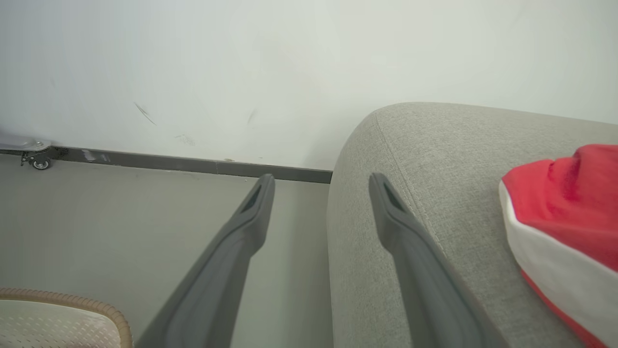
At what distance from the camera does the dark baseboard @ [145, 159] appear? 677 mm.
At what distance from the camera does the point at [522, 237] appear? 128 mm.
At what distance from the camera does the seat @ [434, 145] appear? 244 mm.
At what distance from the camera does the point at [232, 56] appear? 501 mm.
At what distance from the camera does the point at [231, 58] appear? 502 mm.
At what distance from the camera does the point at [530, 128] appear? 268 mm.
